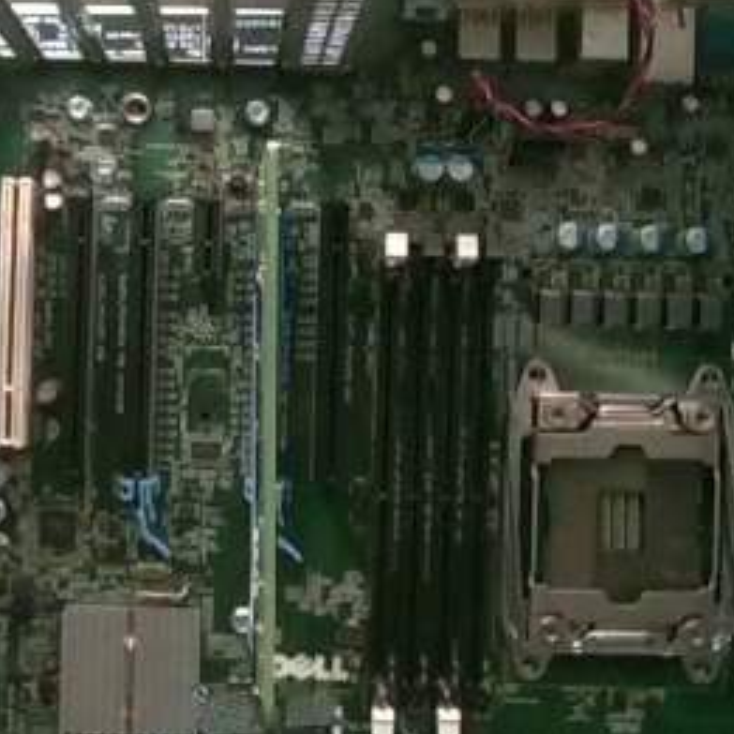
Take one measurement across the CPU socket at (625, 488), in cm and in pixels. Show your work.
True size ≈ 8.4 cm
Endpoints: (623, 655), (627, 393)
Size in the image = √((627 - 623)² + (655 - 393)²) = 262 px
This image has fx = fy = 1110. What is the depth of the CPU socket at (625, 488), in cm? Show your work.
Depth = focal length × true size / size in the image = 1110 × 8.4 / 262 = 35.6 cm
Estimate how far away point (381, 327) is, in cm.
35.9
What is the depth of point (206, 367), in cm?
36.2
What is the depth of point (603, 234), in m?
0.353
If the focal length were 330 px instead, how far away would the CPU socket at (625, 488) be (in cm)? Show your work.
Depth = focal length × true size / size in the image = 330 × 8.4 / 262 = 10.6 cm
